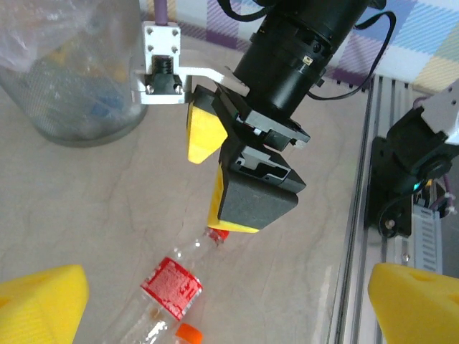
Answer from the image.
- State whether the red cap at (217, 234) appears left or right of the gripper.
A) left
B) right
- A
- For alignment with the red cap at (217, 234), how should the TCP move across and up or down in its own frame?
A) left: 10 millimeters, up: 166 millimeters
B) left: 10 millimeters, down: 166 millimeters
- B
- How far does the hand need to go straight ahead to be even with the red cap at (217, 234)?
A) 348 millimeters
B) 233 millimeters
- B
